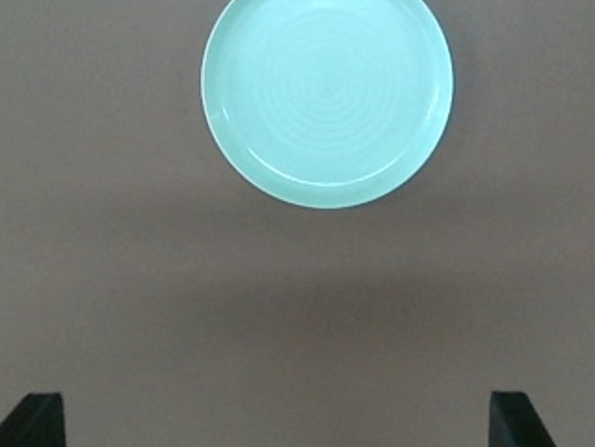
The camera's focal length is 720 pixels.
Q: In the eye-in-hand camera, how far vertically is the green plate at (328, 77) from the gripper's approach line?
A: 7.3 cm up relative to the gripper axis.
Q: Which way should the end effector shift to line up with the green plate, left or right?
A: Right, judging by the image.
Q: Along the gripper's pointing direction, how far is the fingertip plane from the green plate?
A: Around 38.7 cm forward.
